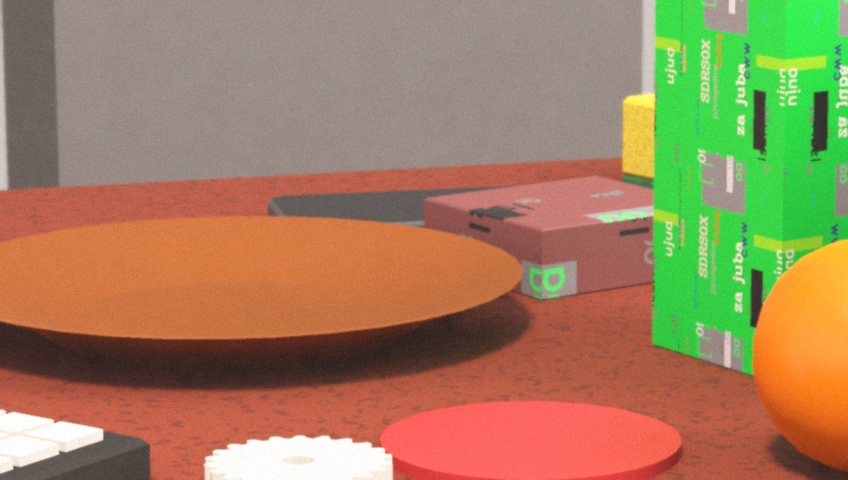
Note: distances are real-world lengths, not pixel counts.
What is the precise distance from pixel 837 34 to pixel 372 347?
0.191 m

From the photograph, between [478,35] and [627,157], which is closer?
[627,157]

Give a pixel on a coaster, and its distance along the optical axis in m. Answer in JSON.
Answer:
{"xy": [531, 443], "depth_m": 0.922}

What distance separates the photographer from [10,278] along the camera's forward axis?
1.112 metres

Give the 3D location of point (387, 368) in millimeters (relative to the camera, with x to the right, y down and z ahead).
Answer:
(-12, 43, 1032)

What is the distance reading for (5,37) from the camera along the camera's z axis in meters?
2.453

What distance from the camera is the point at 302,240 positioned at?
1171 millimetres

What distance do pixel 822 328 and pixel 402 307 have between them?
0.258 m

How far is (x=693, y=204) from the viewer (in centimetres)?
103.3

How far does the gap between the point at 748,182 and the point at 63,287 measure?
266 mm

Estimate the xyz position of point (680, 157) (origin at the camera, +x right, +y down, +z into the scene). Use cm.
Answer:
(8.6, -2.8, 103.6)

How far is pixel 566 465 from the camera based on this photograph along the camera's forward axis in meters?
0.898

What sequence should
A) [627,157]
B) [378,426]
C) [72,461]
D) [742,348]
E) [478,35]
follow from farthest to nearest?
[478,35], [627,157], [742,348], [378,426], [72,461]

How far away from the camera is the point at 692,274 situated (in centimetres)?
103.8

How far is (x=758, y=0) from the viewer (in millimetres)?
992

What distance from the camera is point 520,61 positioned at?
2275 mm

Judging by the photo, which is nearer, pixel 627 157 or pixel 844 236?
pixel 844 236

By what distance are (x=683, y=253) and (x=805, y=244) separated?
0.054 meters
